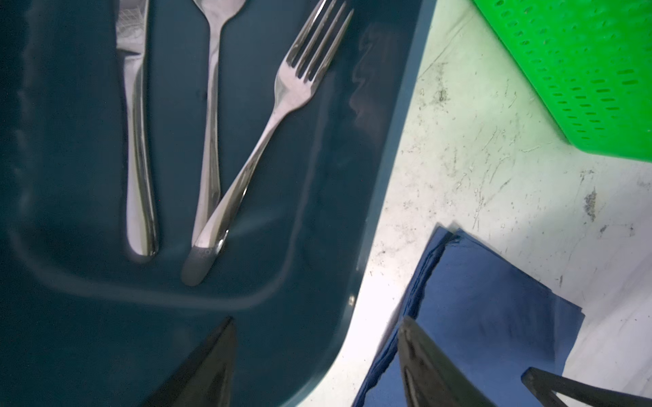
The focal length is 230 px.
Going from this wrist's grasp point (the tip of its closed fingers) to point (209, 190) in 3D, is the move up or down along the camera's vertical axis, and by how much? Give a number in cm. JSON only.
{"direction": "up", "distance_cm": 5.6}

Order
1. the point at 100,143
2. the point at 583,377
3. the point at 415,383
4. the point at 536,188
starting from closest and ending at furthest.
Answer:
1. the point at 415,383
2. the point at 100,143
3. the point at 536,188
4. the point at 583,377

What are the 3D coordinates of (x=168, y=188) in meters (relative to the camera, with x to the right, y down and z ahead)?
(-0.084, -0.006, 0.127)

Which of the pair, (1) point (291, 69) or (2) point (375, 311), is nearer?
(1) point (291, 69)

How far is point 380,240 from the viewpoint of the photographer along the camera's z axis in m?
0.164

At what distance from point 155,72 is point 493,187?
0.775 ft

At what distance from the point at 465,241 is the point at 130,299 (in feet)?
0.736

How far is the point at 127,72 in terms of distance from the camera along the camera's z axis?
0.378 feet

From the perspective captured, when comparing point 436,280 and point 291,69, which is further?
point 436,280

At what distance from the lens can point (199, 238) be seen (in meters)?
0.134

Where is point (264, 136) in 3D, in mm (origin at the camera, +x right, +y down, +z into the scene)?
(-33, -35, 135)

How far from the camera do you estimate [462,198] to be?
0.175 m

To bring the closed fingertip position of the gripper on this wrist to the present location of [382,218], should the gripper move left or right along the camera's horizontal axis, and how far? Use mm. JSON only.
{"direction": "right", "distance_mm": 44}

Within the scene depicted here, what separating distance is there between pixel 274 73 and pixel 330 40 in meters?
0.037

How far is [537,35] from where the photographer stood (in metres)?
0.135

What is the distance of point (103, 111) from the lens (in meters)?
0.115

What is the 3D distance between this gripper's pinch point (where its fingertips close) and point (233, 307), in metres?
0.072

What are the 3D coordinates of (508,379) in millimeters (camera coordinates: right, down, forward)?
(173, 154, 211)

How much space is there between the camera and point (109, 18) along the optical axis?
0.363ft

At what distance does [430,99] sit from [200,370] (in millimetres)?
181

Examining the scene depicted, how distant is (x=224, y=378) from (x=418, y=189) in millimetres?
149

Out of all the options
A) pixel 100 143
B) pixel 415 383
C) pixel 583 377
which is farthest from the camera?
pixel 583 377

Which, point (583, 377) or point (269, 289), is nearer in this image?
point (269, 289)

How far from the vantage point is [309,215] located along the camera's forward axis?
142mm

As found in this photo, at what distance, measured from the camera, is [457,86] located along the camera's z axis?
0.161 meters

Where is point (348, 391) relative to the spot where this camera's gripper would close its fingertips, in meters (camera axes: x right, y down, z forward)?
(0.022, 0.086, 0.081)

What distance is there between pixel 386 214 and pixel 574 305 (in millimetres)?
225
